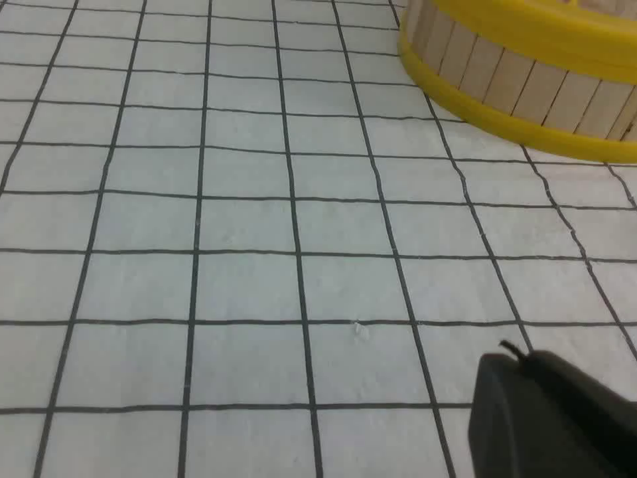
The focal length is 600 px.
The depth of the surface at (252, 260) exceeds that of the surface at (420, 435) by 2.0 inches.
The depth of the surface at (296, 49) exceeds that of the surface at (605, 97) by 3.1 inches.
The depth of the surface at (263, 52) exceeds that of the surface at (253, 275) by 5.6 inches.
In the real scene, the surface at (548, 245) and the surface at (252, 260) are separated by 5.9 inches, point to point.
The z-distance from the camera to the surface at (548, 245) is 12.2 inches.
